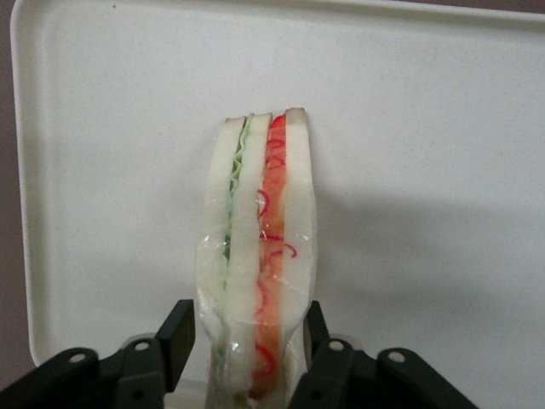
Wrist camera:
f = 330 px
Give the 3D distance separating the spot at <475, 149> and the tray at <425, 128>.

3.0 centimetres

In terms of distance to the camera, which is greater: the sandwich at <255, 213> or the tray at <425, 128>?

the tray

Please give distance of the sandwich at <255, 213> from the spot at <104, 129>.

12.2 centimetres

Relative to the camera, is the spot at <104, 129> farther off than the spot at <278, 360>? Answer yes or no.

yes

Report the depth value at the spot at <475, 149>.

18.0 centimetres

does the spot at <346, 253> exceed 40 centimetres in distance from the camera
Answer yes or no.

no

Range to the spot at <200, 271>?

13.5 centimetres

